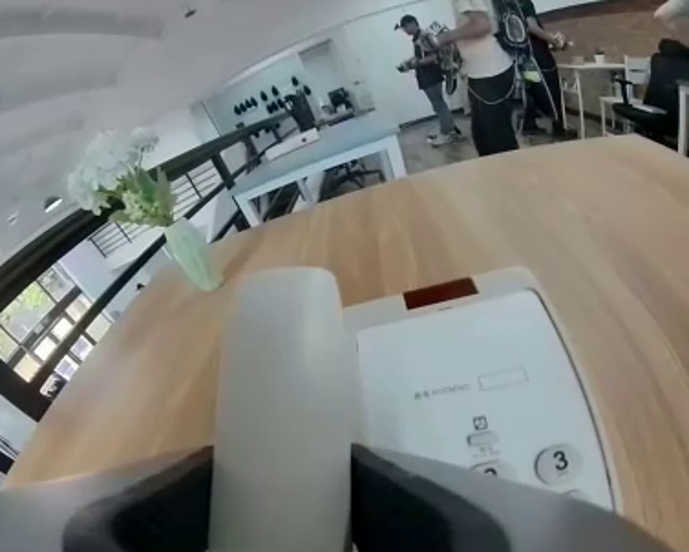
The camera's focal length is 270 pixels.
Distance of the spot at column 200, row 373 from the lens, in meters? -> I'd estimate 0.26m.
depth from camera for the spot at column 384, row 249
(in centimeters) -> I'd estimate 35cm.
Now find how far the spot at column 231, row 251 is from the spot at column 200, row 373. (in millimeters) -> That's roughly 333mm.
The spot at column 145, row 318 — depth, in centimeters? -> Approximately 44cm.
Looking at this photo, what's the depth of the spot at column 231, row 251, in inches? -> I'd say 21in.
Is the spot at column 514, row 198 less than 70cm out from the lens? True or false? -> True.
